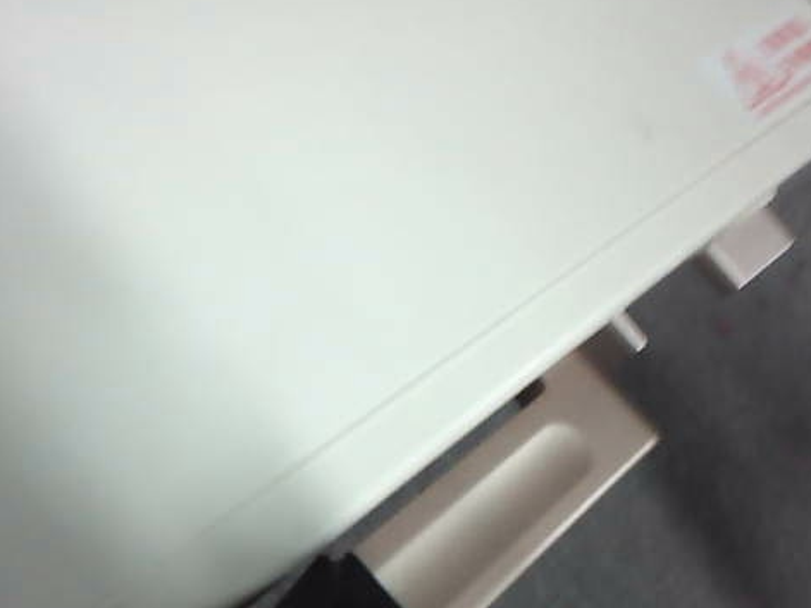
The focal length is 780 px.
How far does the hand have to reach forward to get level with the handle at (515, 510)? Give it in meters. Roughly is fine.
about 0.03 m
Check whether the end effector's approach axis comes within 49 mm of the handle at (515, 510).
yes
